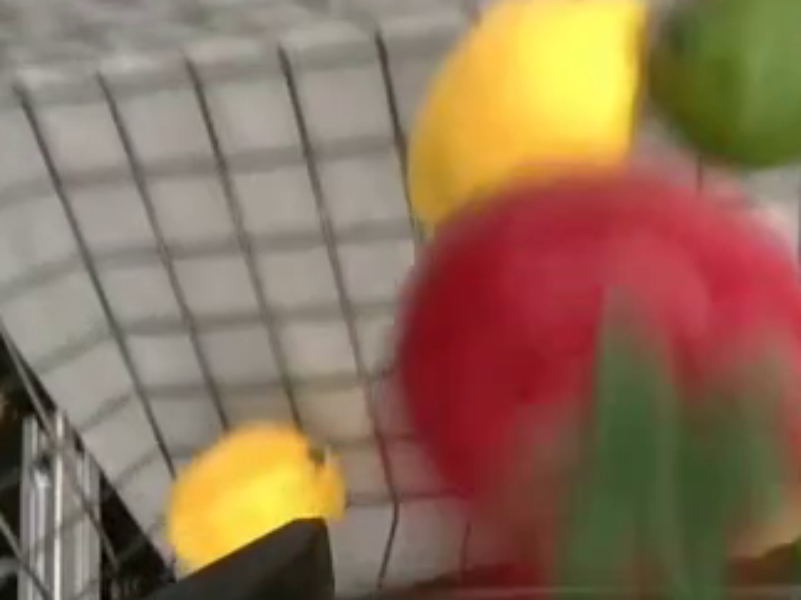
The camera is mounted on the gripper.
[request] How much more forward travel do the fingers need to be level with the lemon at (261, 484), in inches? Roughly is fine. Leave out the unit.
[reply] 5
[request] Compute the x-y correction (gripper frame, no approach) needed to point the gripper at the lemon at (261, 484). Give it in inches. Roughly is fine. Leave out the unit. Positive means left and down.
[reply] [4, 2]
